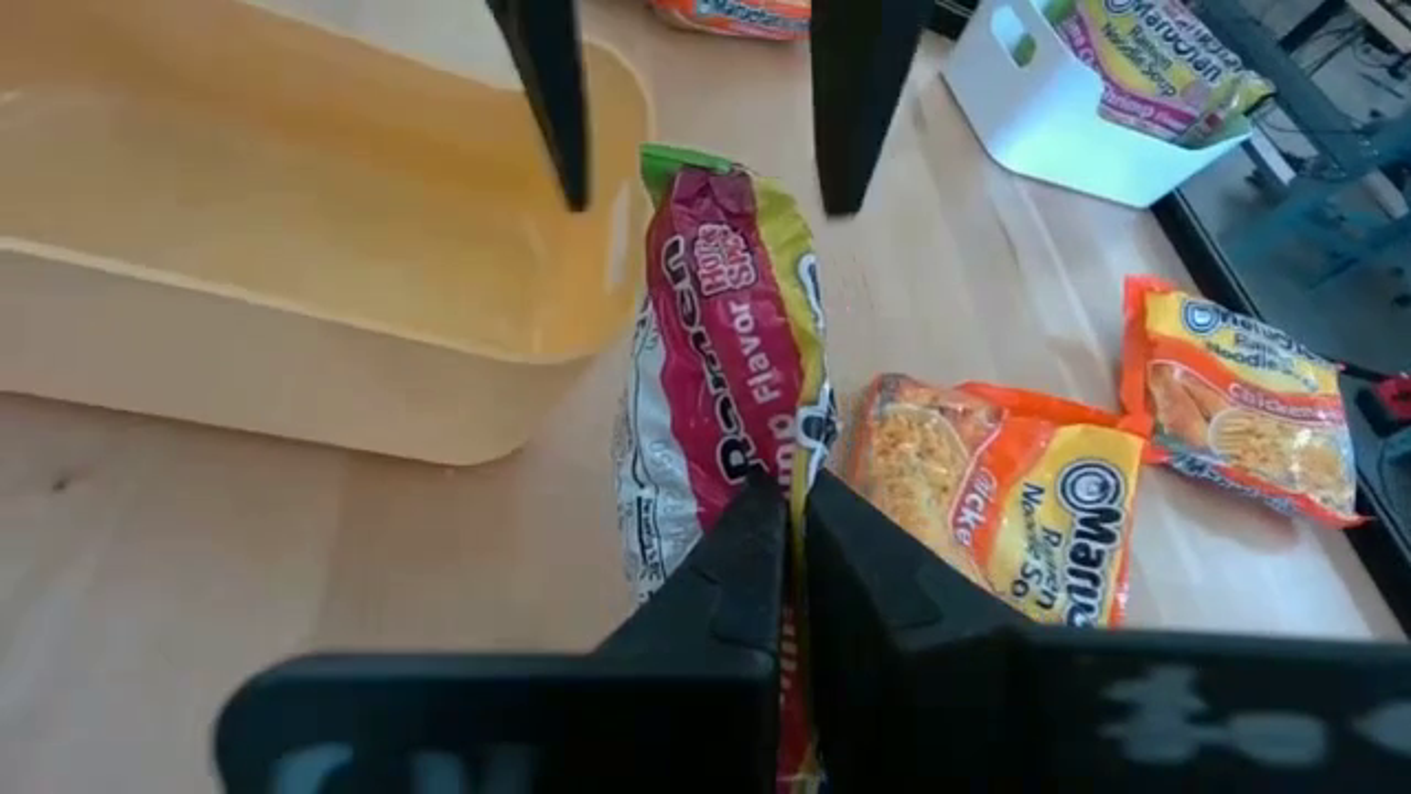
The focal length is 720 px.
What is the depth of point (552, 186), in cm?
27.9
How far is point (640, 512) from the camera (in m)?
0.119
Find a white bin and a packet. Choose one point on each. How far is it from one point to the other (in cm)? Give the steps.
White bin: at (1041, 129), depth ≈ 47.3 cm
Packet: at (1231, 389), depth ≈ 38.9 cm
Difference in the image plane ≈ 18.4 cm
Depth difference = 47.3 − 38.9 = 8.4 cm
Straight-line distance = √(difference in the image plane² + depth difference²) = √(18.4² + 8.4²) = 20.2 cm
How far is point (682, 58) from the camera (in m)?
0.415
